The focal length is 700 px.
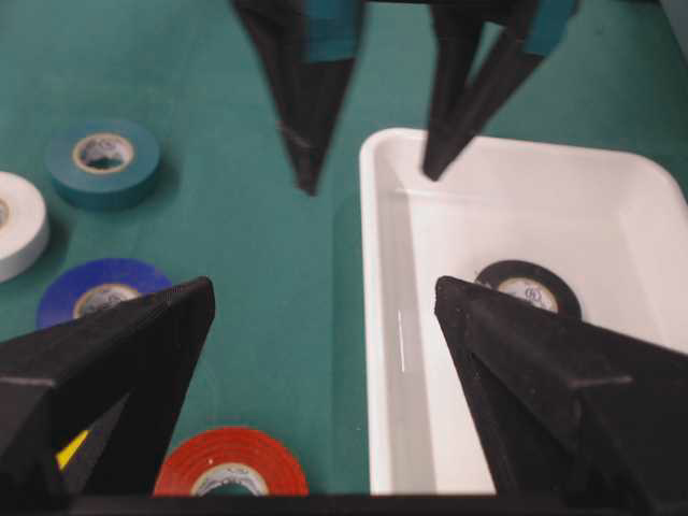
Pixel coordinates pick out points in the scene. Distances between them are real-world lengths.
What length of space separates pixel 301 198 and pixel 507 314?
0.360 meters

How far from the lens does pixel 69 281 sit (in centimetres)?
38.0

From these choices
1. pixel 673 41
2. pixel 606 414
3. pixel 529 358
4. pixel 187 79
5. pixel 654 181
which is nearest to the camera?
pixel 606 414

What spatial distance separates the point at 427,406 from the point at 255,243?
0.482 feet

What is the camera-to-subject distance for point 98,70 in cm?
52.0

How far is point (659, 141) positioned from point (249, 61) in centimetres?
33.8

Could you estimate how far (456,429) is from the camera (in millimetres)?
376

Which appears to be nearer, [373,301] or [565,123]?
[373,301]

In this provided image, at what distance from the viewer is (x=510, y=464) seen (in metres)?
0.118

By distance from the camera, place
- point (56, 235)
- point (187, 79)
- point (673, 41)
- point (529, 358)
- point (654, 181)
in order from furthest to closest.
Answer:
point (673, 41)
point (187, 79)
point (654, 181)
point (56, 235)
point (529, 358)

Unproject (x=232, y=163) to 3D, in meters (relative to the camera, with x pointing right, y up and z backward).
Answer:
(-0.074, 0.071, -0.479)

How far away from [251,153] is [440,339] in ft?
0.619

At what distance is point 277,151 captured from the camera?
1.622 ft

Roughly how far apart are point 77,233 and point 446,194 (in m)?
0.244

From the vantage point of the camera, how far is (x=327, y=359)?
0.392m

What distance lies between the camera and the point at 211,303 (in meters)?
0.154

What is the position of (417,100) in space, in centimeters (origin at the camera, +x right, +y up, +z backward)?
(6.2, 13.3, -55.5)

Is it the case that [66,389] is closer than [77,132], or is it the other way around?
[66,389]

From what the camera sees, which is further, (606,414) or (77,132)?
(77,132)

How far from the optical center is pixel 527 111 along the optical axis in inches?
22.39

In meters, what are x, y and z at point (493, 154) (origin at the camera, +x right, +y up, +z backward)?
(0.104, 0.077, -0.472)

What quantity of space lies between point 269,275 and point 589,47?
0.409 metres

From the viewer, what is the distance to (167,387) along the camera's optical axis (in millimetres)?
130
